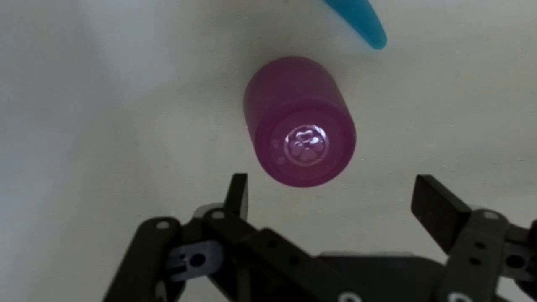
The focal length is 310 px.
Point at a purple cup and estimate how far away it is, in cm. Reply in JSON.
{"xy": [299, 120], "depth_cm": 15.4}
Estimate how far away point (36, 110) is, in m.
0.242
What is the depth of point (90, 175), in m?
0.269
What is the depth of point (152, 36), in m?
0.221
